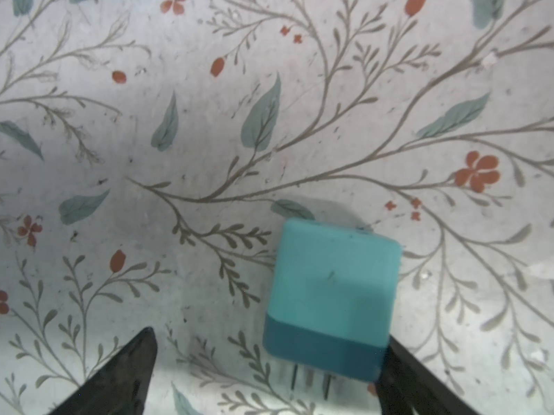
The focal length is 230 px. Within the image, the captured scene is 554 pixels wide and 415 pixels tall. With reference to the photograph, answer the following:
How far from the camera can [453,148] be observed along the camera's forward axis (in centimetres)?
9.8

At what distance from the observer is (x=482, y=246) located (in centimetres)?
9.8

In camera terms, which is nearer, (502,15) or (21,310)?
(502,15)

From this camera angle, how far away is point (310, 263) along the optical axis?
8.0 centimetres

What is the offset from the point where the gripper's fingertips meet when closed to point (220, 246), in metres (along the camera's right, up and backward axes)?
(-0.019, 0.034, -0.014)

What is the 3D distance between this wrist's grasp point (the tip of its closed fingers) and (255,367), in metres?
0.025

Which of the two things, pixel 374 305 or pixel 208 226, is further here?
pixel 208 226

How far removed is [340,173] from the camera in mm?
102

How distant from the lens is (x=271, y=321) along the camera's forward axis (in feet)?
0.268

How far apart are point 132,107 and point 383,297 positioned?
13.1 cm

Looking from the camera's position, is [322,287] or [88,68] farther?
[88,68]

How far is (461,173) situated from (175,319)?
0.457 ft

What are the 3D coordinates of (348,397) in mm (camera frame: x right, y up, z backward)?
(31, -79, -106)

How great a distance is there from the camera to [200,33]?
4.08 inches

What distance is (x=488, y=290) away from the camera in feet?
0.325

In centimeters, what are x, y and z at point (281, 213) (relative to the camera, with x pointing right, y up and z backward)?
(0.2, -0.3, -10.5)

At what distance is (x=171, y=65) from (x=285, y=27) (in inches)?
2.12

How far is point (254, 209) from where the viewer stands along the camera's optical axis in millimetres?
106

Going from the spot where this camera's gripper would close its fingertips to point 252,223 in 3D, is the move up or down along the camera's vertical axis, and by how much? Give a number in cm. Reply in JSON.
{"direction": "up", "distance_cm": 4.4}

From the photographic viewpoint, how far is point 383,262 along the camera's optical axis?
78mm

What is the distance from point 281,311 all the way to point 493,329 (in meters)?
0.088

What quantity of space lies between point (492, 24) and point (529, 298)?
0.100 meters

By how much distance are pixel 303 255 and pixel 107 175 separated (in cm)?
10.3

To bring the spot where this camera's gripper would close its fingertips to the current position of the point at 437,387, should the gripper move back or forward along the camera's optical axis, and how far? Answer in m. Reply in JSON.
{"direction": "back", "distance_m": 0.026}

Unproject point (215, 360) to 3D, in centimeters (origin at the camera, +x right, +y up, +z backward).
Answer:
(-3.0, -6.9, -11.1)
